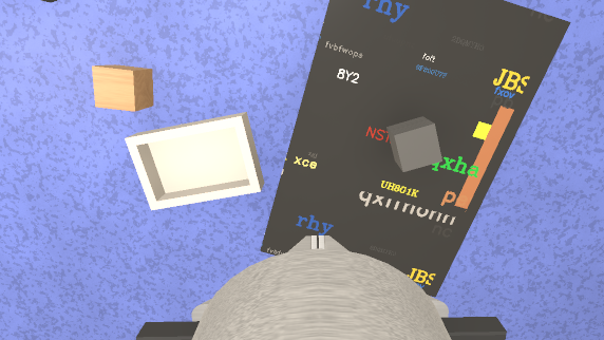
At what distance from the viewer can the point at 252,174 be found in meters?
0.297

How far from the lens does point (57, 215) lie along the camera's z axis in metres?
0.345

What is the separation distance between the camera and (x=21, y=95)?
307 mm

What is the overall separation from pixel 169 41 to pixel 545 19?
0.289 m

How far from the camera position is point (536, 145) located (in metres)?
0.297

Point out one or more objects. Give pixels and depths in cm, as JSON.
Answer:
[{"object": "tray", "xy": [196, 162], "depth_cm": 31.6}, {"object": "cube", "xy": [414, 144], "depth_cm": 24.0}, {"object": "book", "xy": [395, 79], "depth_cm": 25.4}]

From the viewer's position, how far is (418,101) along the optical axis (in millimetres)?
258

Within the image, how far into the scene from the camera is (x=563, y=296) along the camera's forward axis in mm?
347

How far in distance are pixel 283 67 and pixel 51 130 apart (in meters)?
0.222

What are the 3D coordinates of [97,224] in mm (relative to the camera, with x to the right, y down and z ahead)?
(-204, 54, 346)

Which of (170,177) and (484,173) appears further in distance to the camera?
(170,177)

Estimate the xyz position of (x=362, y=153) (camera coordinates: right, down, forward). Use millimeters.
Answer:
(50, -13, 274)

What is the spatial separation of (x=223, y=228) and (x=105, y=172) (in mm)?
123

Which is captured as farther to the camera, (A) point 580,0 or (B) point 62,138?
(B) point 62,138

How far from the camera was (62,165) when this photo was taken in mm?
327

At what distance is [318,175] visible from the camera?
0.282 metres

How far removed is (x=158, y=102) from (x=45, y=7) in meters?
0.113
